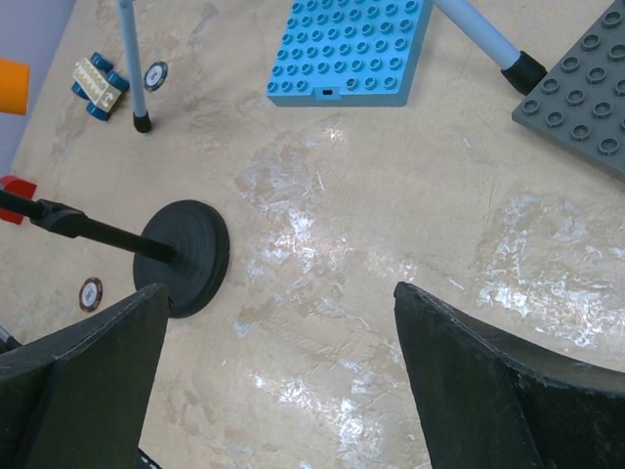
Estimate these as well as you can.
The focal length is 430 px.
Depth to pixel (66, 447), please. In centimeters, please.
The depth is 7.7cm.
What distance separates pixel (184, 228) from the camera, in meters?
Looks like 0.395m.
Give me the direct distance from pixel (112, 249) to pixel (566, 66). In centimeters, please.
Roughly 44.3cm in a straight line.
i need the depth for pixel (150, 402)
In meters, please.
It's about 0.380m away.
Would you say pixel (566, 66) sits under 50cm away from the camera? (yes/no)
Yes
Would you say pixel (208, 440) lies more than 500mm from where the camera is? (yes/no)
No
